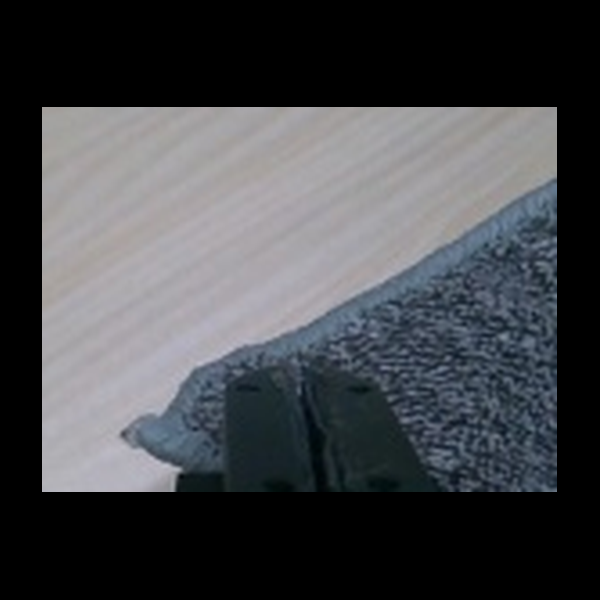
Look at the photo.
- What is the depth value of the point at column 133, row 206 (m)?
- 0.259 meters.
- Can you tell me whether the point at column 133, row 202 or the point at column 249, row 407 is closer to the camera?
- The point at column 249, row 407.
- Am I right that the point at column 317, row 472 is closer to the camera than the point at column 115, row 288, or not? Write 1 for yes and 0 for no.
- 1
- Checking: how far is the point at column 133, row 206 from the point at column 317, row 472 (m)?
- 0.185 meters.
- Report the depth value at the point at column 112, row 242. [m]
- 0.248 meters.
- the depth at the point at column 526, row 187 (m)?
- 0.274 meters.
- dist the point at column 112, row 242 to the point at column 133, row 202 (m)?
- 0.019 meters.
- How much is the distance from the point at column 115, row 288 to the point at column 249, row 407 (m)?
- 0.149 meters.
